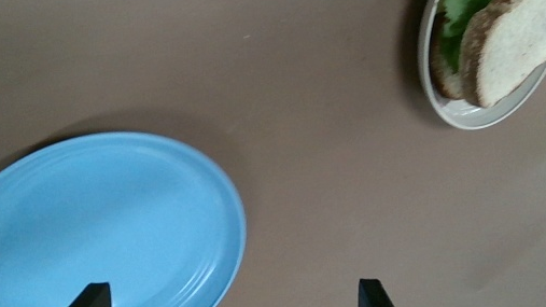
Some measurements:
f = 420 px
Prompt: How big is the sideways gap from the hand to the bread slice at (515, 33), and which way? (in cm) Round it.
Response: 22 to the right

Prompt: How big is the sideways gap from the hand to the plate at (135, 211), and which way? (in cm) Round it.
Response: 8 to the left

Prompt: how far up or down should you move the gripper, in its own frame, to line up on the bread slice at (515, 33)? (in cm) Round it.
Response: 13 up

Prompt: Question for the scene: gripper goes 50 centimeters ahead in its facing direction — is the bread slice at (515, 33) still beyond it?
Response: no

